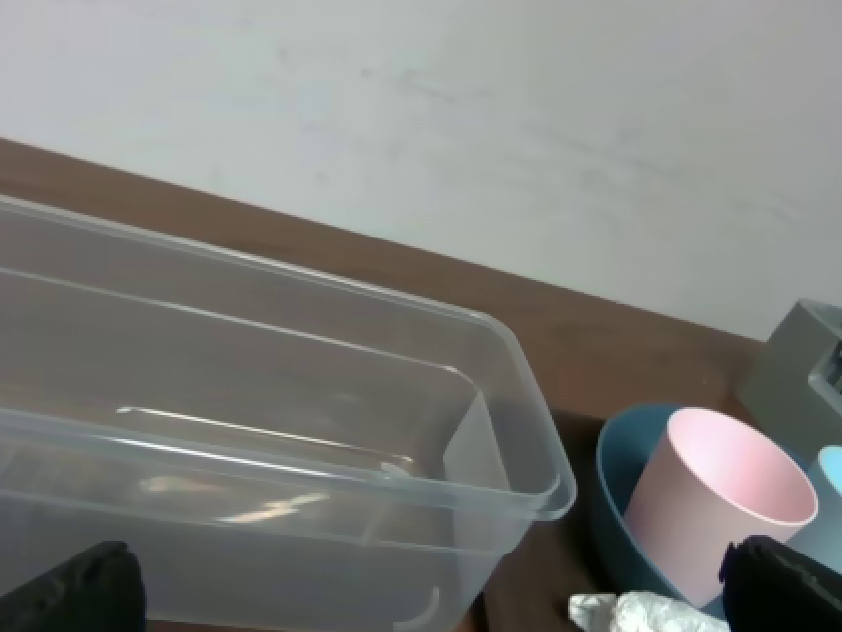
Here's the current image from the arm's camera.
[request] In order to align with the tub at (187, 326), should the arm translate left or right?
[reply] left
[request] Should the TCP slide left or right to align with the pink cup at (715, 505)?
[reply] right
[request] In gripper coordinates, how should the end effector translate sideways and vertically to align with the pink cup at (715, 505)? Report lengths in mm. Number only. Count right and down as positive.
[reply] 125, 113
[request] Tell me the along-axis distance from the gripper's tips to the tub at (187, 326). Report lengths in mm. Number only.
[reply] 200
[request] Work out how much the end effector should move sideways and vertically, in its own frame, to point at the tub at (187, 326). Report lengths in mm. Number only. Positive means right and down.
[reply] -111, 51
